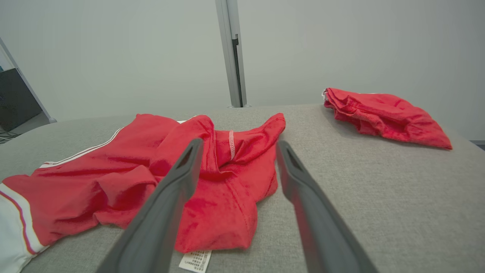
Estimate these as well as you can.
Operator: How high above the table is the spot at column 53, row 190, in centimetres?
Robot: Approximately 1.7 centimetres.
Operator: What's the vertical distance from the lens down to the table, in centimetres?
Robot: Approximately 18.3 centimetres.
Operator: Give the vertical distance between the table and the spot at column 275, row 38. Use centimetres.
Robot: Approximately 8.9 centimetres.
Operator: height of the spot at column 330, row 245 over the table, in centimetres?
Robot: Approximately 12.1 centimetres.
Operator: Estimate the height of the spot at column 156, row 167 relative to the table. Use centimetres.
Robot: Approximately 4.1 centimetres.
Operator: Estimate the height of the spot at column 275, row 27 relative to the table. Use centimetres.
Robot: Approximately 12.1 centimetres.
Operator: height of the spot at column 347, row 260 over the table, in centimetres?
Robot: Approximately 12.2 centimetres.
